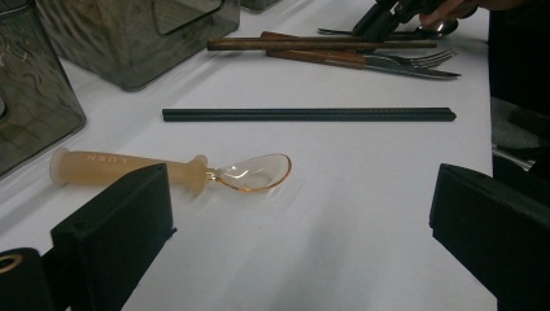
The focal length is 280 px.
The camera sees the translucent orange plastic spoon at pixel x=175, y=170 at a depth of 16.0 centimeters.
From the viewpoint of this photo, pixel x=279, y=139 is 19.8 centimeters away.
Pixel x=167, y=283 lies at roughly 12.9 centimeters from the camera.
